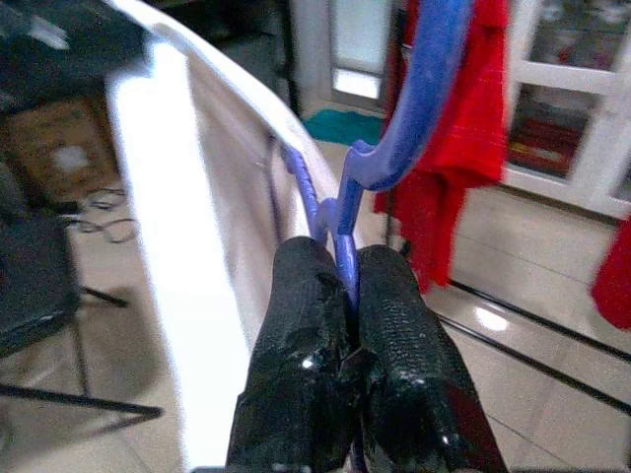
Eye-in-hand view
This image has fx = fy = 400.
**Please determine how far apart point (504,322) and point (559,457) are. (in cm) Round it.**
Roughly 31 centimetres in a straight line.

**Camera-to-point (39,238) range? (in cm) Round it.**
I'd say 89 centimetres.

**How far into the scene is point (555,426), counting from the camera? (in cm) Round it.**
That's 84 centimetres.

